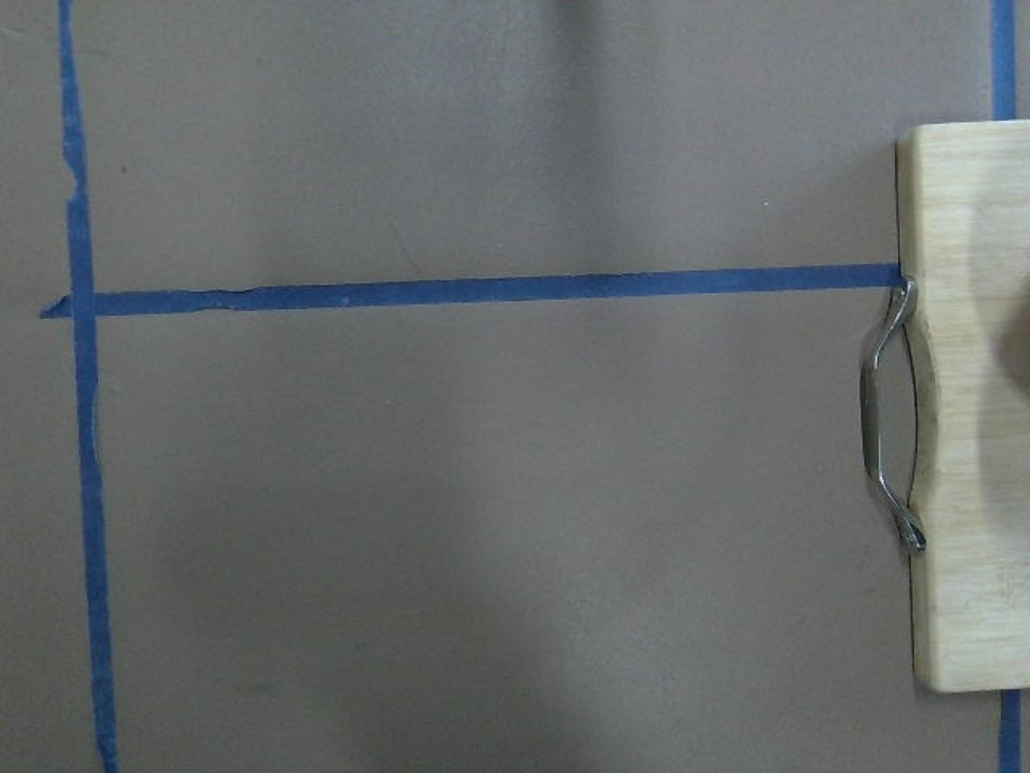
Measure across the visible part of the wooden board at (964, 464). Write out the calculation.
Physical size: about 23.7 cm
Edges: (964, 124), (964, 690)
Size in the image = 690 - 124 = 566 px
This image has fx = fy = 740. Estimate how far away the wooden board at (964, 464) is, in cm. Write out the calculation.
Depth = focal length * physical size / size in the image = 740 * 23.7 / 566 = 31.0 cm
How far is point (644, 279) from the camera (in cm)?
32.4
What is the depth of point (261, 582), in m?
0.328
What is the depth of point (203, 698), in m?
0.330
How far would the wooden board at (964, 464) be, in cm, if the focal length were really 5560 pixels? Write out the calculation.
Depth = focal length * physical size / size in the image = 5560 * 23.7 / 566 = 232.8 cm
